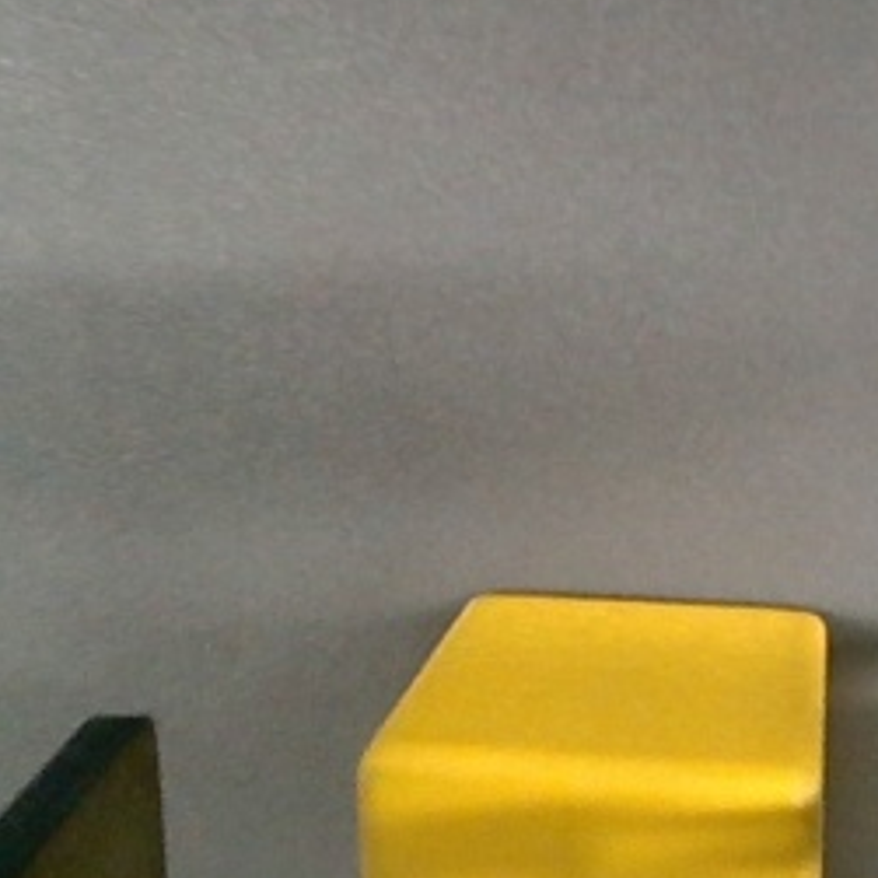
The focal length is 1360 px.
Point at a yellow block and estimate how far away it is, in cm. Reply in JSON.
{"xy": [589, 785], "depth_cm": 13.9}
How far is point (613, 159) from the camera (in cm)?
17.8
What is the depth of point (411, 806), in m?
0.139
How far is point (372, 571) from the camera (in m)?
0.186
